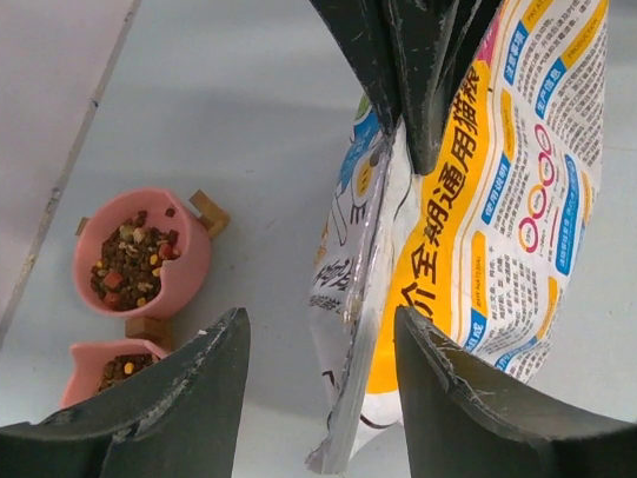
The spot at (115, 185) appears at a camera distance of 586 millimeters.
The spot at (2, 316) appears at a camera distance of 567 millimeters.
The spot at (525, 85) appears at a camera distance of 269 millimeters.
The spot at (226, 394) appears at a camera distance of 114 millimeters.
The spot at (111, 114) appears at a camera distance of 632 millimeters.
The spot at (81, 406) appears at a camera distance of 78 millimeters.
